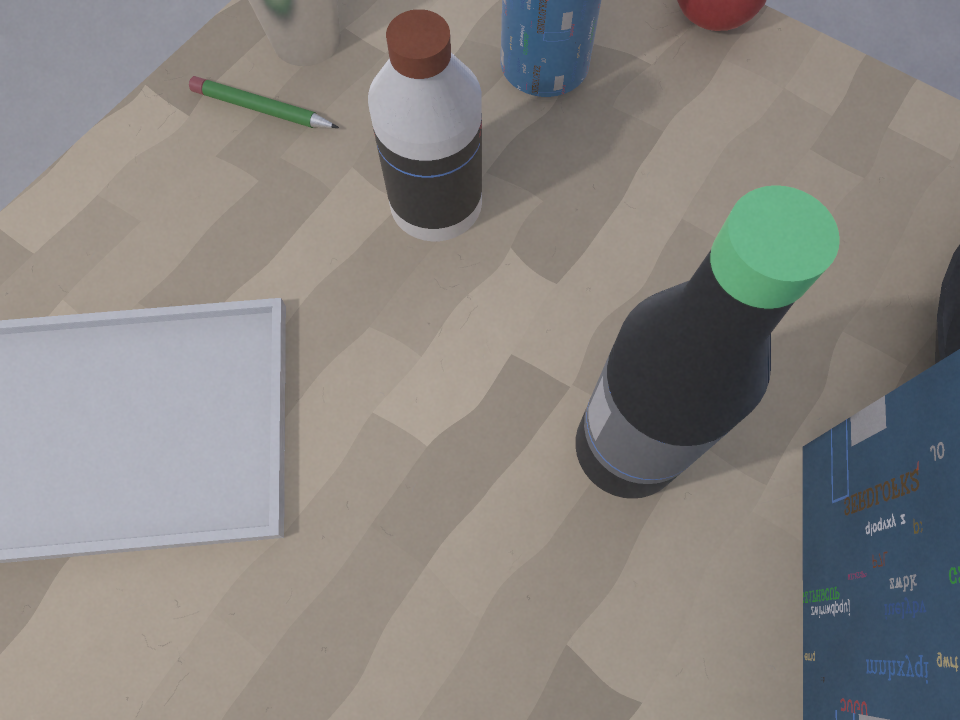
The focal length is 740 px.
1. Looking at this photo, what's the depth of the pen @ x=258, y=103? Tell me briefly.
Its depth is about 49.2cm.
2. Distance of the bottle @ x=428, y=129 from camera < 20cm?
no
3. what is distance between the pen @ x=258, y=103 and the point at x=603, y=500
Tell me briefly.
The distance is about 33.9cm.
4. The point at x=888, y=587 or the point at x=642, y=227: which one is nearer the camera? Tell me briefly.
Going with the point at x=888, y=587.
